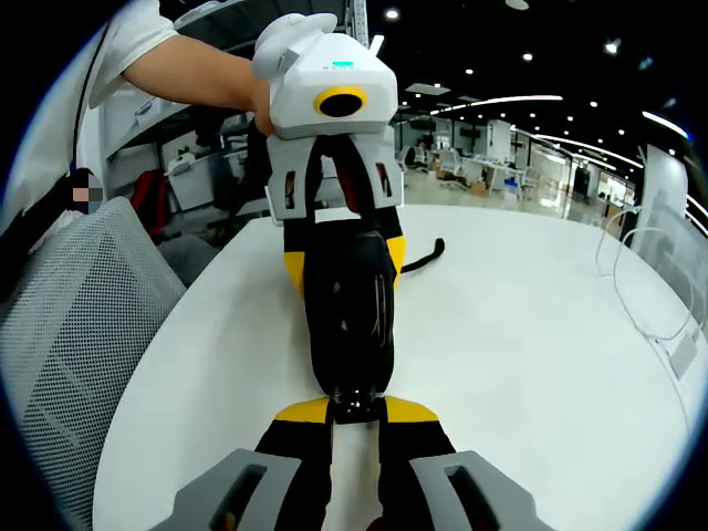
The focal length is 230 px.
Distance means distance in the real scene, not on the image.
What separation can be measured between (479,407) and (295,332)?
0.497ft

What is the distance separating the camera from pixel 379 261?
0.117m

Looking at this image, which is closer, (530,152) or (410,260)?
(410,260)

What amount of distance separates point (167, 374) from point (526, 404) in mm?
277

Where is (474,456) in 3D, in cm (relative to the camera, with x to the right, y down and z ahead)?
(3.5, 5.2, 4.9)

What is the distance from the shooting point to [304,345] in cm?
17.6

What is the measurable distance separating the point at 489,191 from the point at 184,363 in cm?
485.6

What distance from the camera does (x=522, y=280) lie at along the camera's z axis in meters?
0.234

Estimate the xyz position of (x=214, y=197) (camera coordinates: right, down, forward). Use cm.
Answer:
(-77.9, -45.6, 104.7)

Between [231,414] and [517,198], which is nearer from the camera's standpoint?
[231,414]

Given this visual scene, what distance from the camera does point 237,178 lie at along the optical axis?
95.3cm

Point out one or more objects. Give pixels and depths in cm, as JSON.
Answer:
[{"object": "tape measure", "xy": [350, 299], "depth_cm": 11.2}, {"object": "small metal end hook", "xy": [355, 401], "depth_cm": 11.6}]

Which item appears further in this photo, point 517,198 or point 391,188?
point 517,198

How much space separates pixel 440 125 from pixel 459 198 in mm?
2641

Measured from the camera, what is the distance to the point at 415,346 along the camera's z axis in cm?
17.0

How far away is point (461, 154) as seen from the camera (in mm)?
4478

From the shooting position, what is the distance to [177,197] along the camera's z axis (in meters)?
0.994

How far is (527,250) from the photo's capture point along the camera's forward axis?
0.303m
